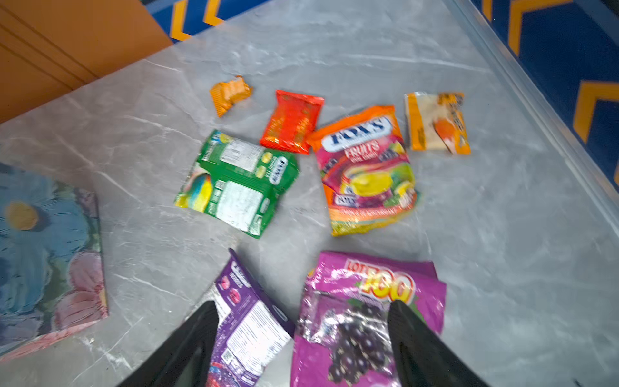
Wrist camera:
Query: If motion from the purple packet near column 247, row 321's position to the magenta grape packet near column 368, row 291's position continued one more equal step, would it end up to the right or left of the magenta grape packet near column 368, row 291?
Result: right
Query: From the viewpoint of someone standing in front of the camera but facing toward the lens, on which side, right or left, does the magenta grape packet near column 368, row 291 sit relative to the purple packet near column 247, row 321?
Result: left
